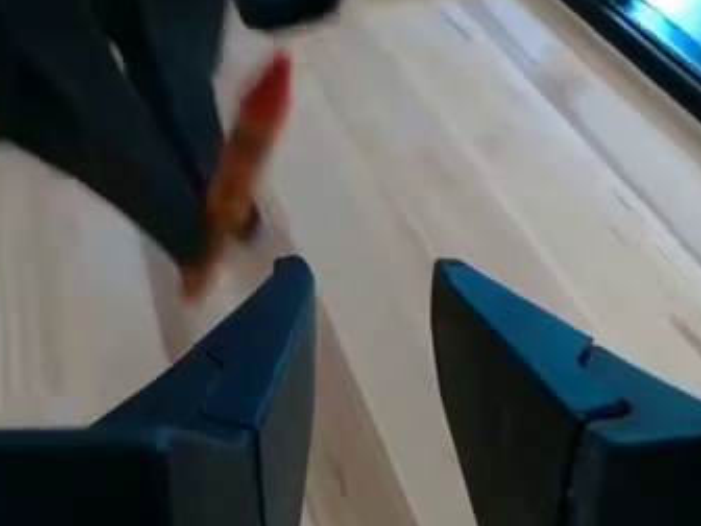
### Where do I need to move, side to side and up and down, to be pointing at the orange crayon, in centimeters?
2.1cm left, 2.4cm up.

### How far must I push the gripper forward so the fingertips line up with the orange crayon, in centimeters?
1.9cm.

